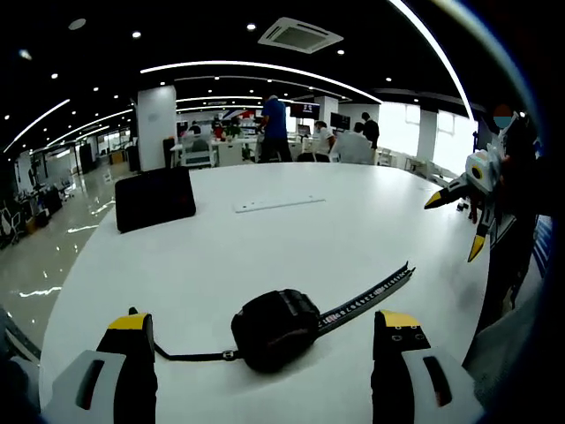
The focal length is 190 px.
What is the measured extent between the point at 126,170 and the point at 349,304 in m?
6.035

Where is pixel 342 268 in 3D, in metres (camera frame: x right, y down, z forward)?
(0.119, 0.075, 0.307)

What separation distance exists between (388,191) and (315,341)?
0.782 metres

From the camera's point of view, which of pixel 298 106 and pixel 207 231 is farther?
pixel 298 106

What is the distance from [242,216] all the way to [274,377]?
0.369 metres

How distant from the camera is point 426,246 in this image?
0.364m

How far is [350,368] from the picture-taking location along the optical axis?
0.154 m

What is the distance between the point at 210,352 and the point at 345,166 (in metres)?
1.222

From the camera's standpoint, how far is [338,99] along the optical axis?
561.5cm

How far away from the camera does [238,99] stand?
5.481 m

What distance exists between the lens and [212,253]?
1.090 ft

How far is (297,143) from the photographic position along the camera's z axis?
3.293 m

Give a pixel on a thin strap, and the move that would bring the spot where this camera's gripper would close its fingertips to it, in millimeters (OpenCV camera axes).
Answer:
(190, 356), offset (-99, 93, 47)

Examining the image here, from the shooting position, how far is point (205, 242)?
0.363 metres

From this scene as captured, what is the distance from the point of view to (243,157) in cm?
312.5

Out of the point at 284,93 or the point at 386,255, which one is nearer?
the point at 386,255

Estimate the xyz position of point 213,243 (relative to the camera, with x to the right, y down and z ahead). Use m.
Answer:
(-0.120, 0.037, 0.361)

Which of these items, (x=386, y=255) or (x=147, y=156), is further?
(x=147, y=156)
